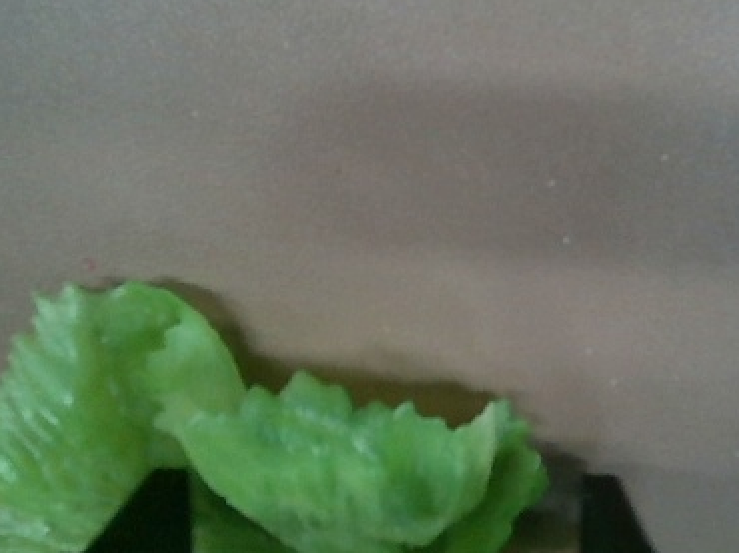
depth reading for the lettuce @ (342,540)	0.13 m.
